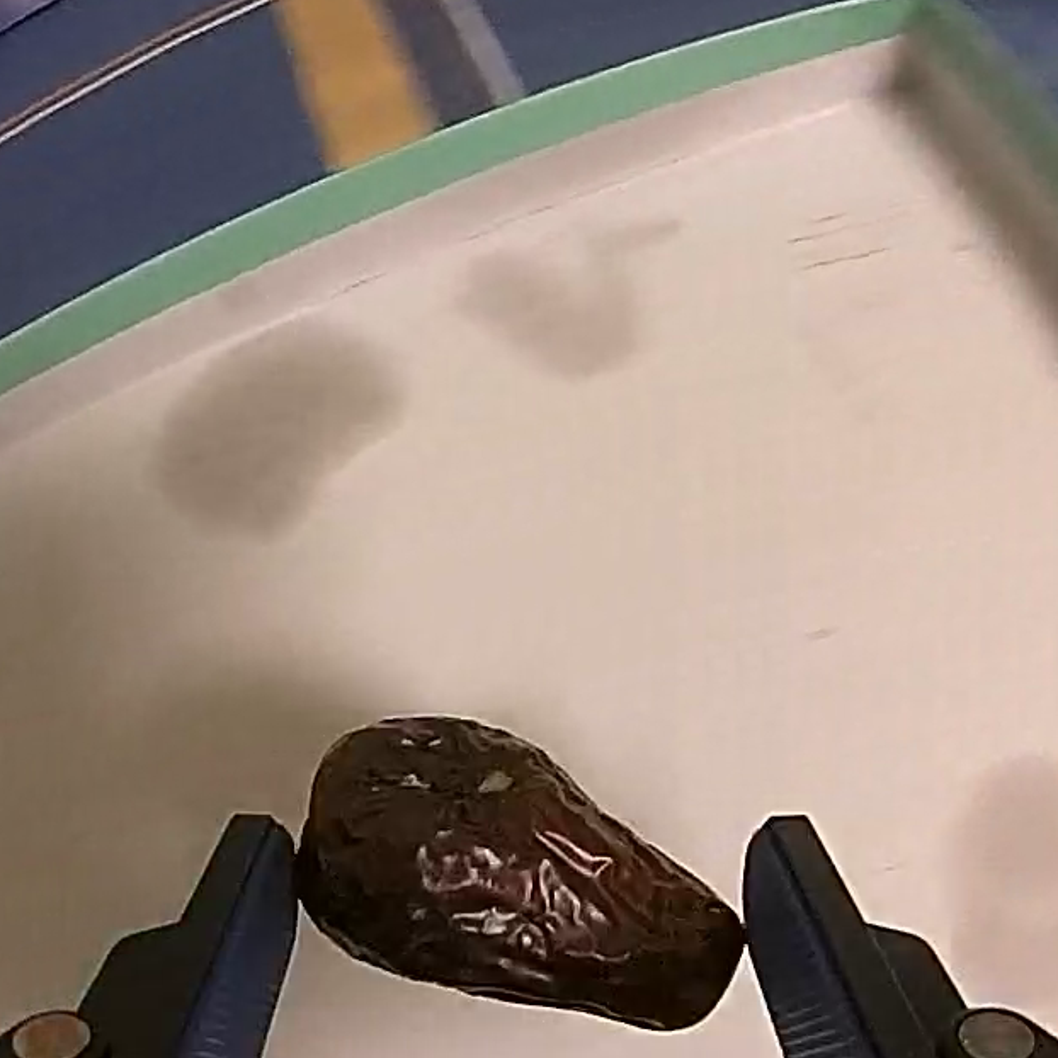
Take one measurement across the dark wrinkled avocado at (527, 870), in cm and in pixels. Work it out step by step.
True size ≈ 2.9 cm
Edge pixels: (495, 999), (554, 763)
Apparent size = √((554 - 495)² + (999 - 763)²) = 243 px
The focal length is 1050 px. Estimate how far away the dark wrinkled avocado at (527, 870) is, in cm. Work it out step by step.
Depth = focal length · true size / apparent size = 1050 · 2.9 / 243 = 12.5 cm
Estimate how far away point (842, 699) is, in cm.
18.2
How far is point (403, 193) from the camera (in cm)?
22.0
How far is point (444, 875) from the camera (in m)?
0.115
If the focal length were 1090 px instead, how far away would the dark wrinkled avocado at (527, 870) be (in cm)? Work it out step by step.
Depth = focal length · true size / apparent size = 1090 · 2.9 / 243 = 13.0 cm
